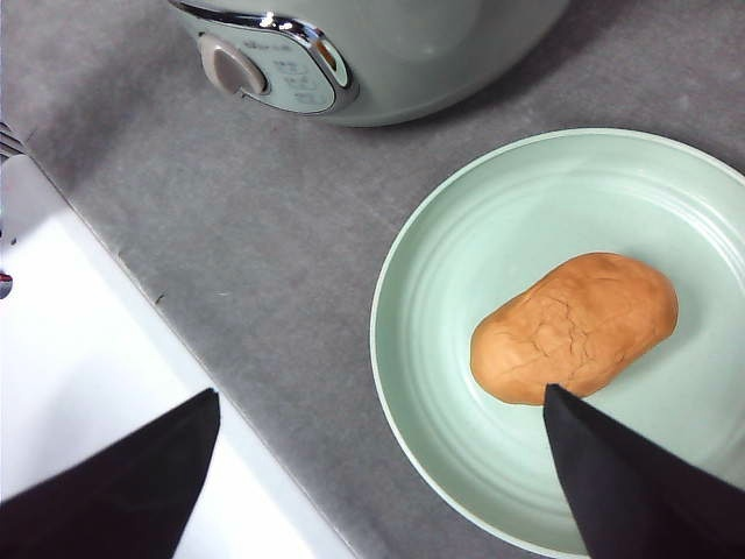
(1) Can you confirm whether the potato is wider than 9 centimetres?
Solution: nope
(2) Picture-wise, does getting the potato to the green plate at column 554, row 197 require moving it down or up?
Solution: up
